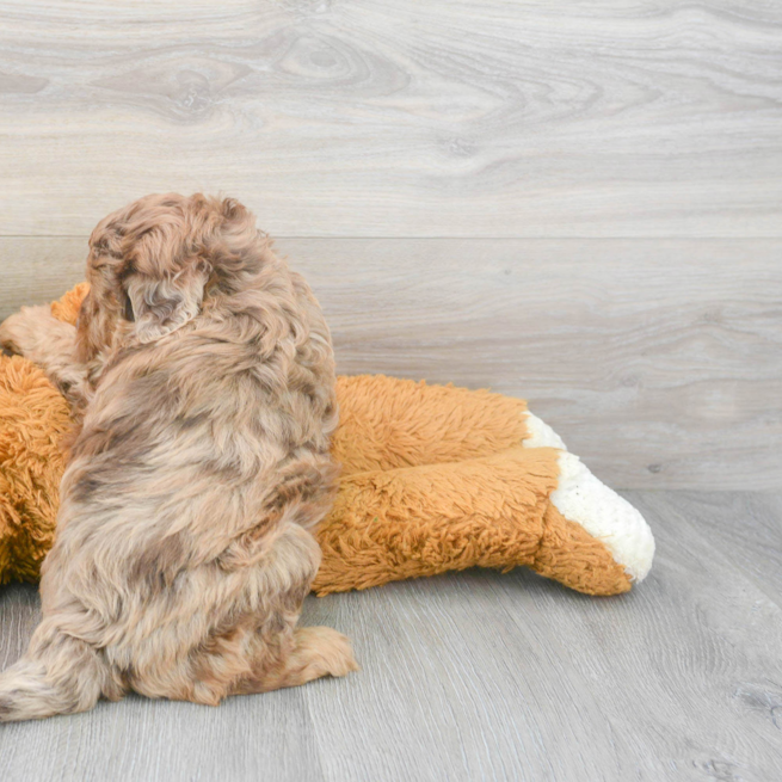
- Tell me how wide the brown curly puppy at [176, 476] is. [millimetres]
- 152 mm
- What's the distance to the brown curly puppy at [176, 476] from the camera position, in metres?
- 0.636 m
